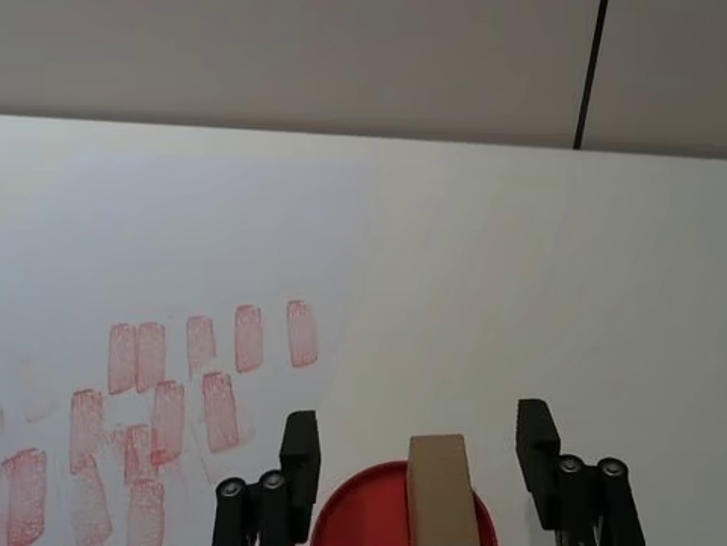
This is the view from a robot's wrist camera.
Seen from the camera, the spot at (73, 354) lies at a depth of twenty-nine centimetres.
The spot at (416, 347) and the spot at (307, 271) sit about eight centimetres from each other.
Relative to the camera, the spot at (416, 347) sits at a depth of twenty-eight centimetres.
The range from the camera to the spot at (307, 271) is thirty-two centimetres.
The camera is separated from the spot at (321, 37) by thirty-seven centimetres.
